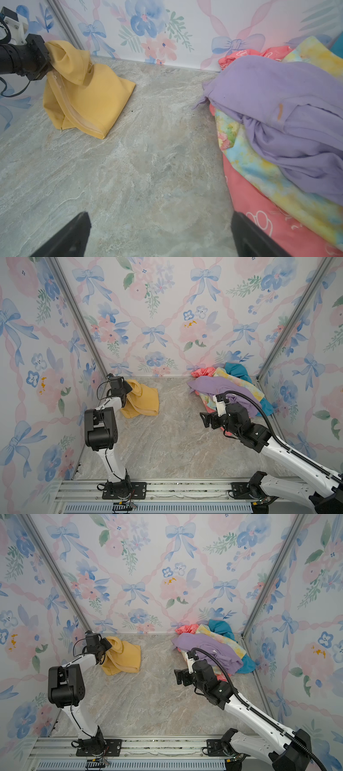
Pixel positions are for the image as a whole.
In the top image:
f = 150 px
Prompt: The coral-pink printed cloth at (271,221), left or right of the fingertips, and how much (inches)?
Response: right: 7.1

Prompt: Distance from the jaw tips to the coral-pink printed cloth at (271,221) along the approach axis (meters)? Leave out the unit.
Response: 0.093

